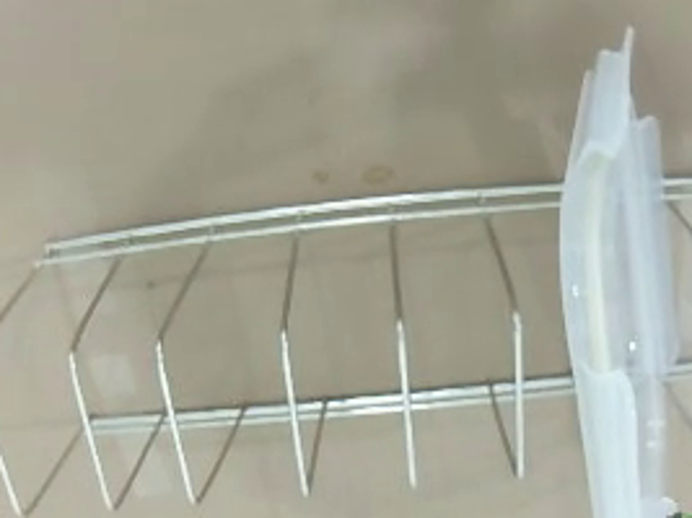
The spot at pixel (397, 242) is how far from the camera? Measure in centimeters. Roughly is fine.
39 cm

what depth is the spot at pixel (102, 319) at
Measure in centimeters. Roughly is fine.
41 cm

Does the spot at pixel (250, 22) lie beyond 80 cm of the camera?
no

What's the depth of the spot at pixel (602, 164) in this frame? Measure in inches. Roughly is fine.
9 in

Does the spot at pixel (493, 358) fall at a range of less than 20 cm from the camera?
no

